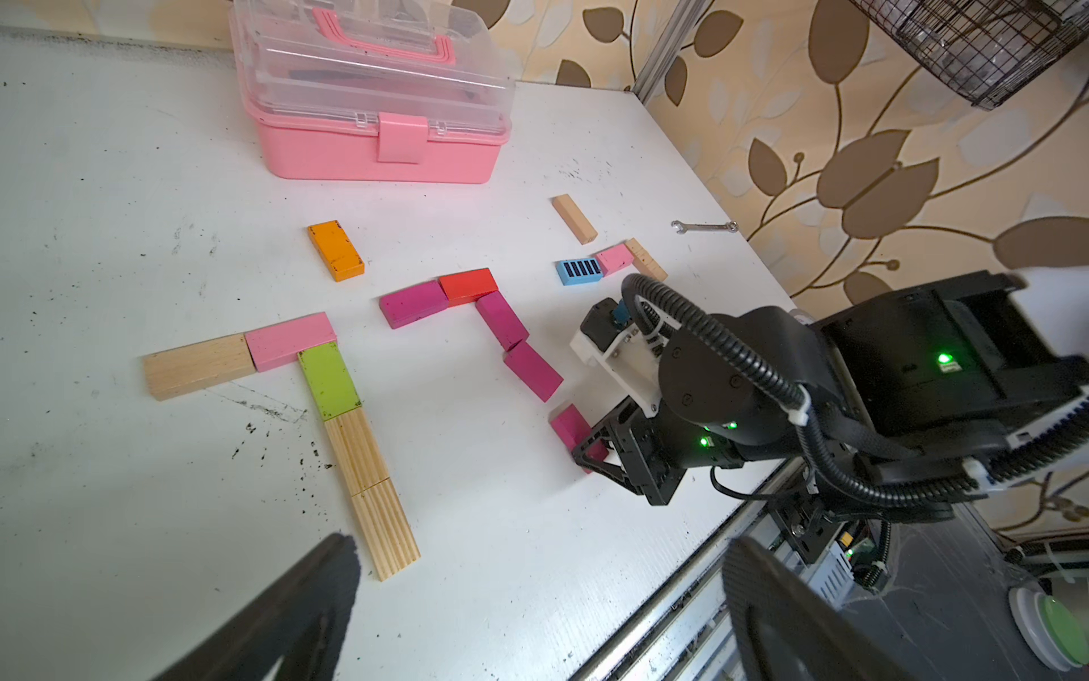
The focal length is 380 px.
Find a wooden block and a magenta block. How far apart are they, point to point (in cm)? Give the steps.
Wooden block: at (183, 370), depth ~ 27.4 cm
Magenta block: at (414, 303), depth ~ 37.1 cm
Offset across the image ~ 14.4 cm
Depth offset = 37.1 - 27.4 = 9.7 cm
Straight-line distance = sqrt(offset across the image**2 + depth offset**2) = sqrt(14.4**2 + 9.7**2) = 17.4 cm
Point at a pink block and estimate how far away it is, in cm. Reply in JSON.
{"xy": [277, 341], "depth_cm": 30.6}
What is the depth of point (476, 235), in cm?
45.8
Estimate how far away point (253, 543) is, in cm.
25.4
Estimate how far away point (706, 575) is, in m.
0.37
